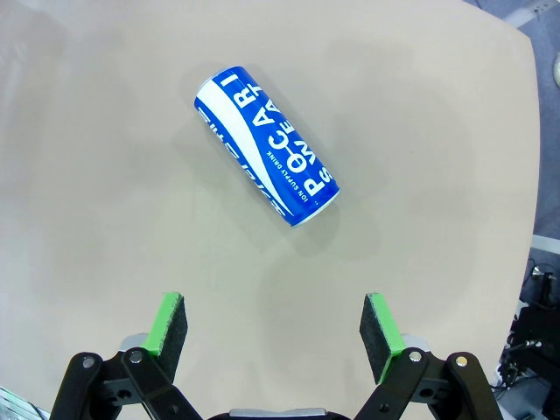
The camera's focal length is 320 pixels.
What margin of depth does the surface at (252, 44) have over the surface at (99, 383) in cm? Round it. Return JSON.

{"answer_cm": 19}

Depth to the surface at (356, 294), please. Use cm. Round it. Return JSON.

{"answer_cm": 29}

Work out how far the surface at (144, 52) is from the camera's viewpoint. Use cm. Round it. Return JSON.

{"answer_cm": 26}

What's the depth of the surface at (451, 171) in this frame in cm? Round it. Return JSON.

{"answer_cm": 28}

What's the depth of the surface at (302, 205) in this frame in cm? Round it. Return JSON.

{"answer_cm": 23}

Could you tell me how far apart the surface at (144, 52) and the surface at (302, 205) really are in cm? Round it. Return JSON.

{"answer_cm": 22}

